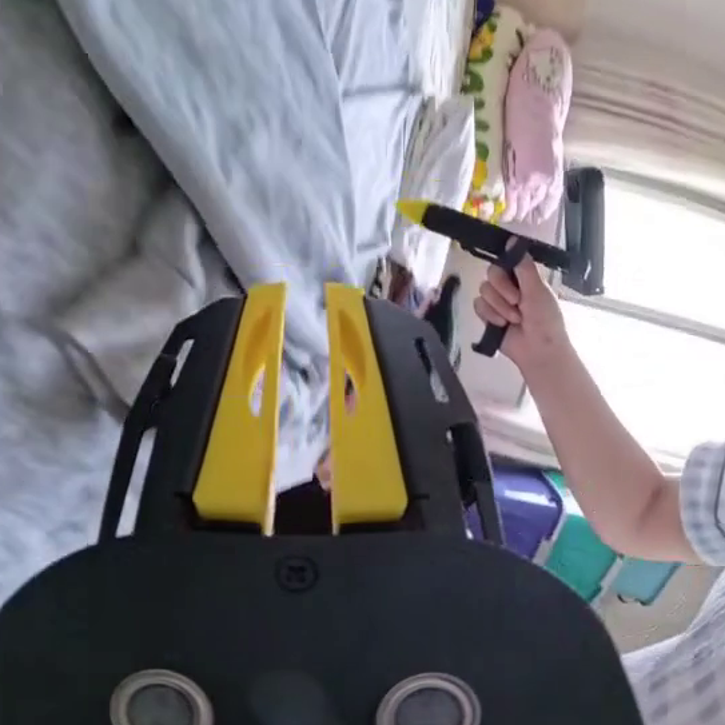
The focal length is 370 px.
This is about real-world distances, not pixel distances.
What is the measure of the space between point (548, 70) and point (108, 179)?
147.9 cm

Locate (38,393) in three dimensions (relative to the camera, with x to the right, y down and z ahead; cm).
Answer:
(-12.7, 2.0, 11.5)

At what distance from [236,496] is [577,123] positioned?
197.6 cm

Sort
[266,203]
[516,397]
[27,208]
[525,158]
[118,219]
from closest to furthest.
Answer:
[27,208], [118,219], [266,203], [525,158], [516,397]

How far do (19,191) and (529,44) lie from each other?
161.1 centimetres

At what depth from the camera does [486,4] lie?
97.3 centimetres

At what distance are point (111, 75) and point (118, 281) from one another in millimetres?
84

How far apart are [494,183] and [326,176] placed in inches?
41.31

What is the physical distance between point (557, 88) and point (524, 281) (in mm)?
1203

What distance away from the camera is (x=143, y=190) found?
12.9 centimetres

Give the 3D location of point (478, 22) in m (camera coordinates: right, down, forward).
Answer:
(0.502, -1.220, 0.987)

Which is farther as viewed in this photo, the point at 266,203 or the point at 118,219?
the point at 266,203

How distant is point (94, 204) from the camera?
11.0cm

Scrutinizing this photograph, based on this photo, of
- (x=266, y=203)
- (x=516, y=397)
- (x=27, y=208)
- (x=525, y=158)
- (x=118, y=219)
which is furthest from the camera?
(x=516, y=397)

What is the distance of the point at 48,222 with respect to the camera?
96 mm

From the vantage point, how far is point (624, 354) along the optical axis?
1.65 m

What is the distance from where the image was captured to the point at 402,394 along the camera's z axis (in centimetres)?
8.8

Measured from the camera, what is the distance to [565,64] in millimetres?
983

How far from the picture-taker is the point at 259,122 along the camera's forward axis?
0.516 ft

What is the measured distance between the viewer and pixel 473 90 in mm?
992

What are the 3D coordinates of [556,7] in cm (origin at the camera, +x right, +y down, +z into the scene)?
(105.6, -161.8, 115.1)

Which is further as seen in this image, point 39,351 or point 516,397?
point 516,397

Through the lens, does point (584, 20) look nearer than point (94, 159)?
No
